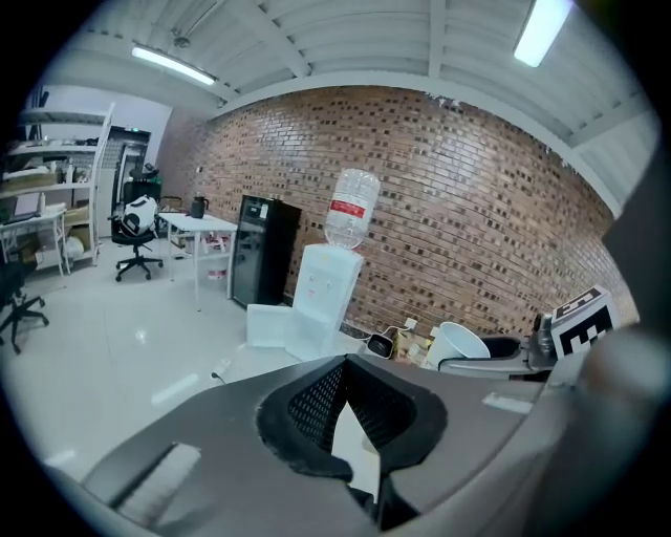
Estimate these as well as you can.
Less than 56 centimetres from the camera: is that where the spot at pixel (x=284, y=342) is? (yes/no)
no
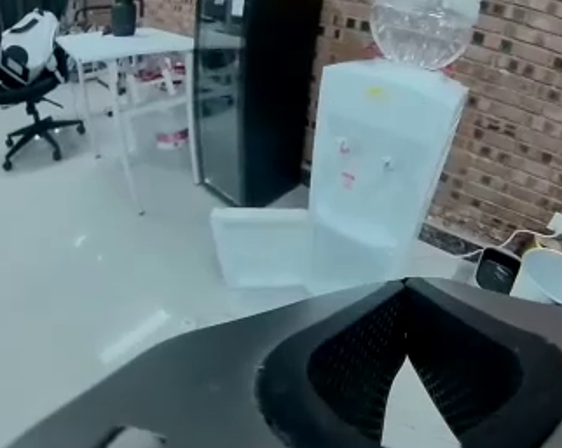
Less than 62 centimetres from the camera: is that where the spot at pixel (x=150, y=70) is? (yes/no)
no
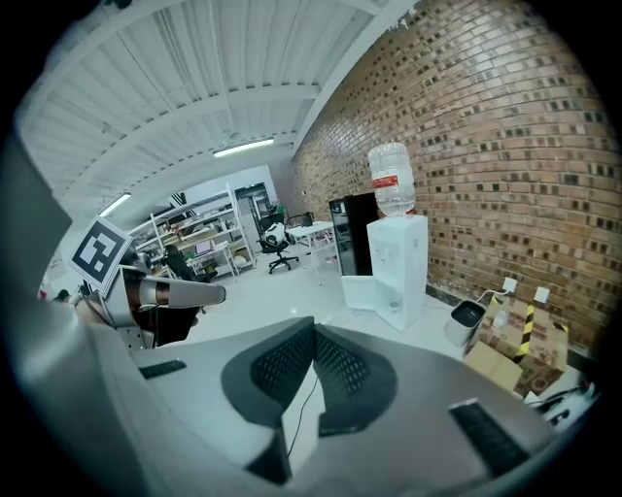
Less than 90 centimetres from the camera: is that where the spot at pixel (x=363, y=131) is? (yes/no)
no
